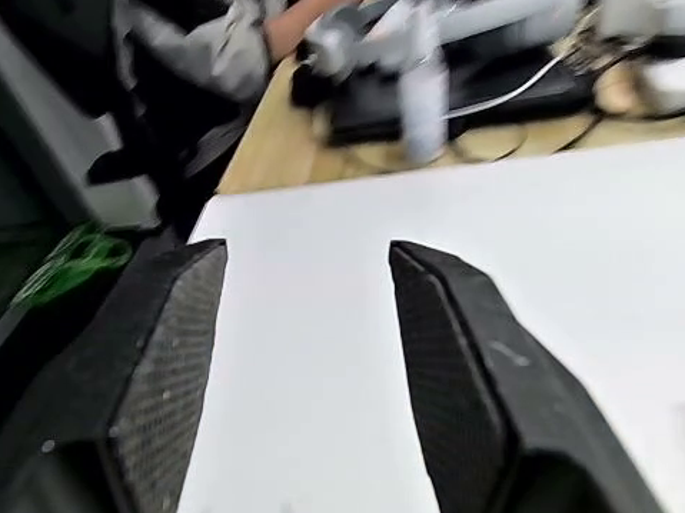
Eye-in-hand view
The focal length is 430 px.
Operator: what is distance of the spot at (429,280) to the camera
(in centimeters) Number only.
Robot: 7.4
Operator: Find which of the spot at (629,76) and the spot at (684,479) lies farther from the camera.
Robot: spot at (629,76)
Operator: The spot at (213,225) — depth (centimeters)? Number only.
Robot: 41.9
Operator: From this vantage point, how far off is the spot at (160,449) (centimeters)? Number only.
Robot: 6.1
